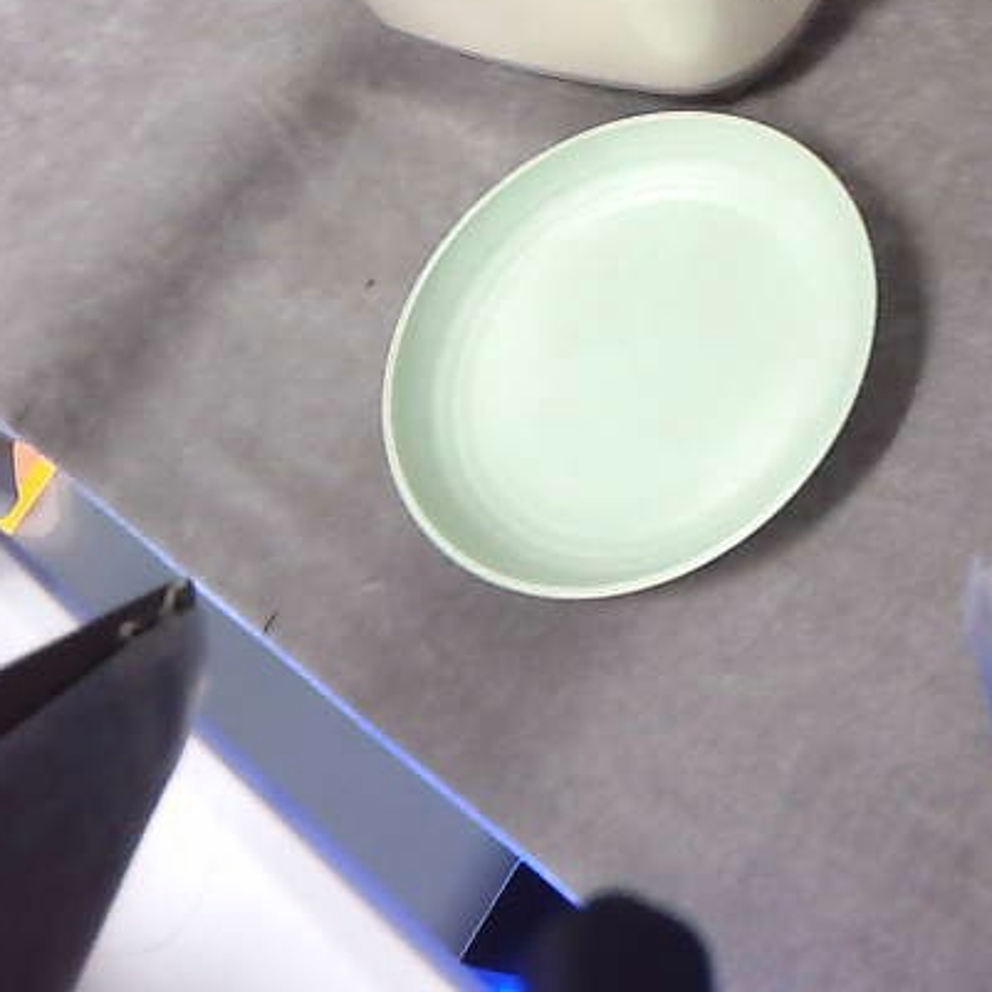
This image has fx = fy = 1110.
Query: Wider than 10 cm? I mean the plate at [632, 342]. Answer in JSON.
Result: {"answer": true}
